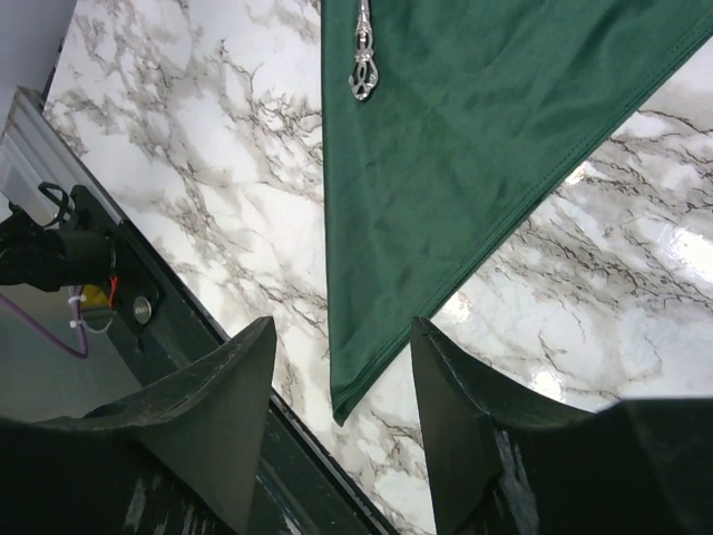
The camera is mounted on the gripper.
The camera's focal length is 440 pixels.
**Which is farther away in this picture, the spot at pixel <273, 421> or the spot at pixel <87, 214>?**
The spot at pixel <87, 214>

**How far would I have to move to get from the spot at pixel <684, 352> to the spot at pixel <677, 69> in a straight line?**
~16.1cm

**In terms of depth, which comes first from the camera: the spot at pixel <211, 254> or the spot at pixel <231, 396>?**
The spot at pixel <231, 396>

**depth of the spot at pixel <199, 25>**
~41.9cm

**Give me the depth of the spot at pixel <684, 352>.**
~25.0cm

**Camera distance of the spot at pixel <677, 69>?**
~24.3cm

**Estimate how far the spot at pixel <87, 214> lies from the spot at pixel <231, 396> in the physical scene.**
~52.0cm

